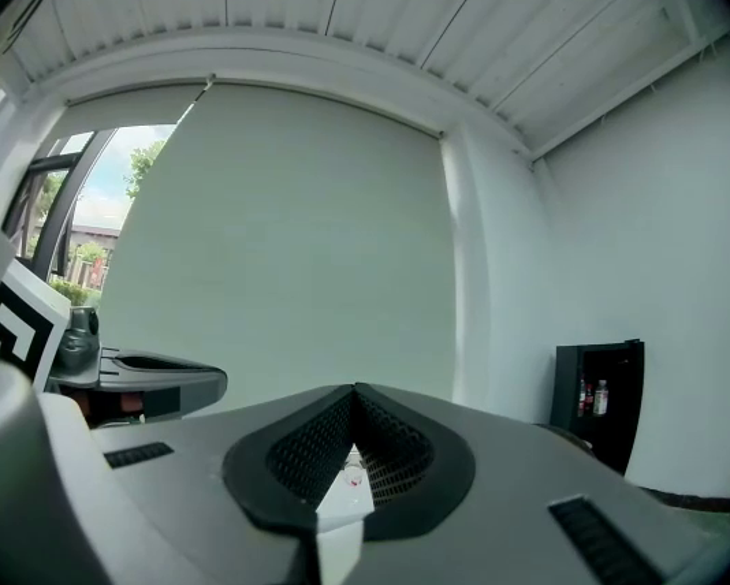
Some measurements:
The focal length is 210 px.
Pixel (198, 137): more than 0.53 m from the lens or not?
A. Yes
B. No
A. Yes
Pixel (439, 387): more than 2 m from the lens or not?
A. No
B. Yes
A. No
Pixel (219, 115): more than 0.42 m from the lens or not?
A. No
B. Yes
B. Yes
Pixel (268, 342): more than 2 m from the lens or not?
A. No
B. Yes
A. No
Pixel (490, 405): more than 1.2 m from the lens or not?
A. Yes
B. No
B. No
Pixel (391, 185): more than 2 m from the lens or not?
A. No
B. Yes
A. No
